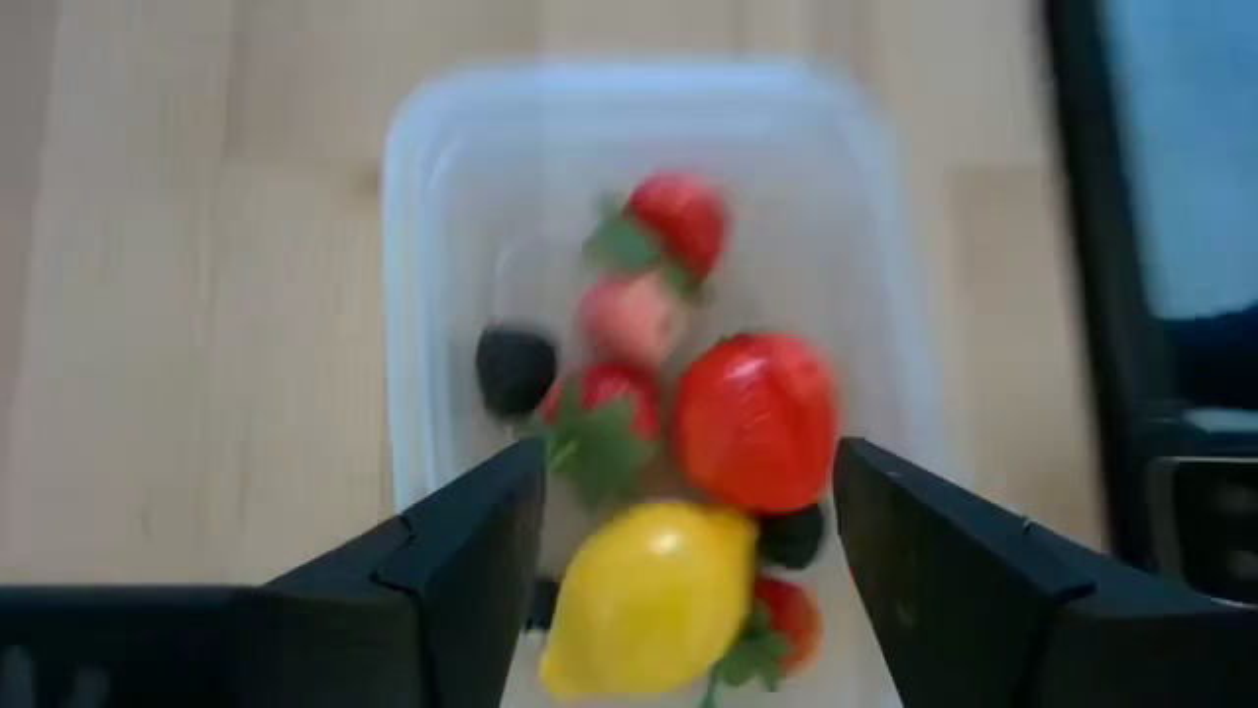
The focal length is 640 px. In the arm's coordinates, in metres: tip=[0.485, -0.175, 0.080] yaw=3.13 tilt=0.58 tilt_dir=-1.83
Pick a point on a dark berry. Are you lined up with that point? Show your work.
Dark berry: pixel (517, 360)
Spot straight below the gripper: (638, 481)
Gap right in the image ≈ -0.032 m
Gap up in the image ≈ 0.032 m
Image right, in the arm's axes = (cos(yaw), sin(yaw)) = (cos(3.13), sin(3.13)) = (-1.000, 0.012)
Image up, in the arm's axes = (-sin(yaw), cos(yaw)) = (-0.012, -1.000)
Move = gap right × image right + gap up × image up = -0.032 × (-1.000, 0.012) + 0.032 × (-0.012, -1.000) = (0.032, -0.032) m
Target = tip + move = (0.485, -0.175) + (0.032, -0.032) = (0.517, -0.207) m
Distance to move = √(0.032² + (-0.032)²) = 0.045 m
Lined up (within 0.02 m)? 0.045 ≥ 0.02, so no
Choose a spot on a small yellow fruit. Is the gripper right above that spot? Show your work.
Small yellow fruit: pixel (653, 608)
Spot straight below the gripper: (638, 481)
Gap right in the image ≈ -0.001 m
Gap up in the image ≈ -0.028 m
Image right, in the arm's axes = (cos(yaw), sin(yaw)) = (cos(3.13), sin(3.13)) = (-1.000, 0.012)
Image up, in the arm's axes = (-sin(yaw), cos(yaw)) = (-0.012, -1.000)
Move = gap right × image right + gap up × image up = -0.001 × (-1.000, 0.012) + (-0.028) × (-0.012, -1.000) = (0.001, 0.028) m
Target = tip + move = (0.485, -0.175) + (0.001, 0.028) = (0.486, -0.147) m
Distance to move = √(0.001² + 0.028²) = 0.028 m
Lined up (within 0.02 m)? 0.028 ≥ 0.02, so no
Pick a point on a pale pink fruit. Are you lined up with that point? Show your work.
Pale pink fruit: pixel (631, 313)
Spot straight below the gripper: (638, 481)
Gap right in the image ≈ -0.003 m
Gap up in the image ≈ 0.042 m
Image right, in the arm's axes = (cos(yaw), sin(yaw)) = (cos(3.13), sin(3.13)) = (-1.000, 0.012)
Image up, in the arm's axes = (-sin(yaw), cos(yaw)) = (-0.012, -1.000)
Move = gap right × image right + gap up × image up = -0.003 × (-1.000, 0.012) + 0.042 × (-0.012, -1.000) = (0.002, -0.042) m
Target = tip + move = (0.485, -0.175) + (0.002, -0.042) = (0.487, -0.217) m
Distance to move = √(0.002² + (-0.042)²) = 0.042 m
Lined up (within 0.02 m)? 0.042 ≥ 0.02, so no
